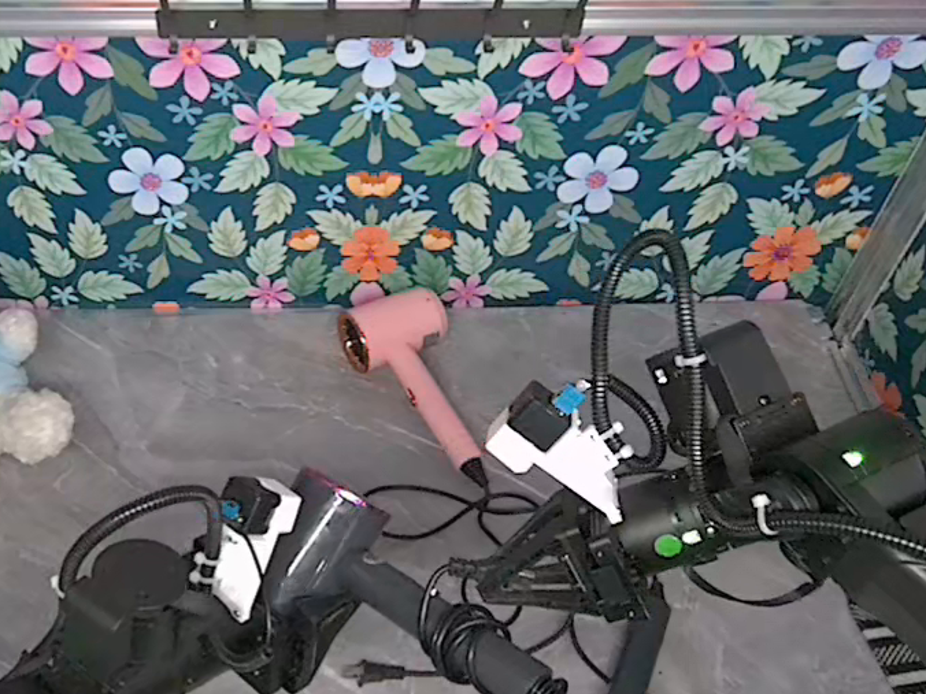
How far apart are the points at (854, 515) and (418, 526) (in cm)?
57.1
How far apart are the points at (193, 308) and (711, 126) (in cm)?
62.7
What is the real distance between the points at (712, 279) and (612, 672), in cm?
54.8
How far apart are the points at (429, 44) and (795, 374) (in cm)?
62.3
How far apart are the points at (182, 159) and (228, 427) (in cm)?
29.9
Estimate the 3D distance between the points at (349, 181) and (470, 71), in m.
0.183
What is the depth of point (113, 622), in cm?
56.0
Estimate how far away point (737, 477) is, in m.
0.557
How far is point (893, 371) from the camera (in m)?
1.183
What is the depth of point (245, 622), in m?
0.676
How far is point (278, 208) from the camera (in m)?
1.151
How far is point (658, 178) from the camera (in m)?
1.122
